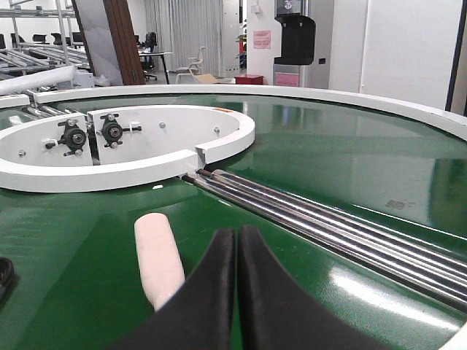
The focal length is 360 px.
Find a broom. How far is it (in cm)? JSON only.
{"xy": [158, 259], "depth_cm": 34.1}
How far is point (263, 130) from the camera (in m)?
1.031
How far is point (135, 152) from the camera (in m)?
1.159
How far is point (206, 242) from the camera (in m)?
0.469
